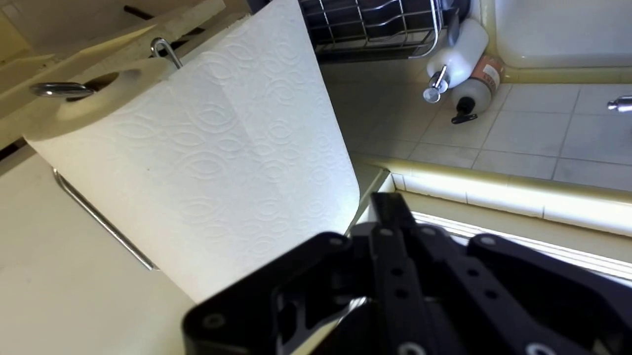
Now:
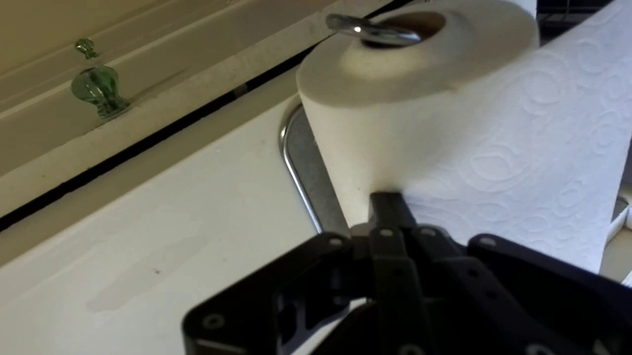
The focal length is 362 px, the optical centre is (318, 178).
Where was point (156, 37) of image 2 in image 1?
out of view
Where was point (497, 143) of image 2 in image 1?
[157, 141]
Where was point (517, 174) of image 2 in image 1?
[184, 157]
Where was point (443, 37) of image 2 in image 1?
[112, 86]
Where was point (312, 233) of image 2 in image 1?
[115, 243]
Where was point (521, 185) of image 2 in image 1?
[192, 163]
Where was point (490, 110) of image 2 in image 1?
[139, 123]
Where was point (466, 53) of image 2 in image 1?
[122, 93]
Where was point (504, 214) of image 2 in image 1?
[191, 184]
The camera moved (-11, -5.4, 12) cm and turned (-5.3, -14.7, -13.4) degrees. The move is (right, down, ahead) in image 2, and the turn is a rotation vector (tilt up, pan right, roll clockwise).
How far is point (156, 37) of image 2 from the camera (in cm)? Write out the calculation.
Same point in image 1: out of view, so can't triangulate
Depth ≈ 57.4 cm
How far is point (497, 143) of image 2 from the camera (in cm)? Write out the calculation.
Same point in image 1: (157, 141)
Lens distortion: small
Without the rotation = (157, 141) rotated by (5.3, 14.7, 13.4) degrees = (272, 87)
Disparity in x = 272 - 497 = -225 px
Pixels from centre = 272 - 318 = -46 px
Depth = (focal length × move right - pixels from centre × move ahead) / disparity = (362 × (-11) - (-46) × 12) / (-225) = (-3982 - (-552)) / (-225) = -3430 / (-225) = 15.2 cm
